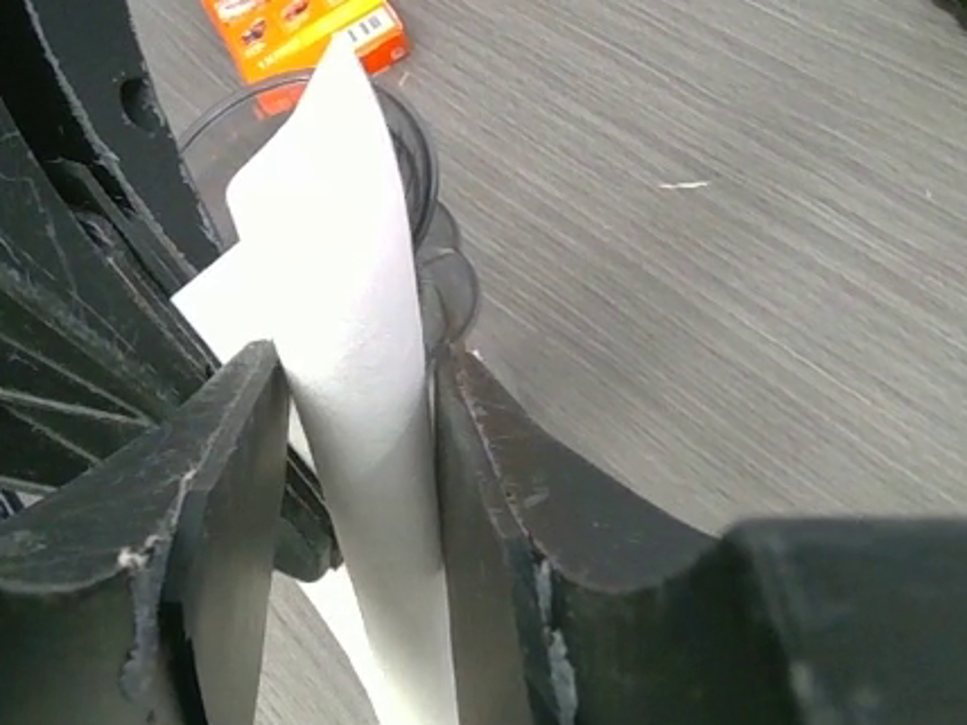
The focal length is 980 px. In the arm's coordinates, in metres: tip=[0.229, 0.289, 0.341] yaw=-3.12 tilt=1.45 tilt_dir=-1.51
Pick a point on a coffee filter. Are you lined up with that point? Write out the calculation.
Coffee filter: at (349, 254)
Spot straight below the gripper: (353, 366)
Offset right in the picture ≈ 0.010 m
Offset up in the picture ≈ 0.001 m
Picture right, in the arm's axes = (cos(yaw), sin(yaw)) = (cos(-3.12), sin(-3.12)) = (-1.000, -0.022)
Picture up, in the arm's axes = (-sin(yaw), cos(yaw)) = (0.022, -1.000)
Move = offset right × picture right + offset up × picture up = 0.010 × (-1.000, -0.022) + 0.001 × (0.022, -1.000) = (-0.010, -0.001) m
Goal = tip + move = (0.229, 0.289) + (-0.010, -0.001) = (0.219, 0.288) m
Distance to move = √((-0.010)² + (-0.001)²) = 0.010 m
Lined up (within 0.02 m)? 0.010 < 0.02, so yes
